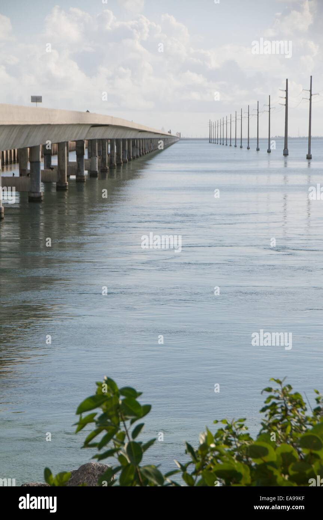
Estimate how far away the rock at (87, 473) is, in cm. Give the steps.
Edges: (66, 484), (108, 466)
Real size ≈ 34.0 cm
Size in the image = √((108 - 66)² + (484 - 466)²) = 46 px
Focal length ≈ 820 px
Distance = focal length · real size / size in the image = 820 · 34.0 / 46 = 606.1 cm
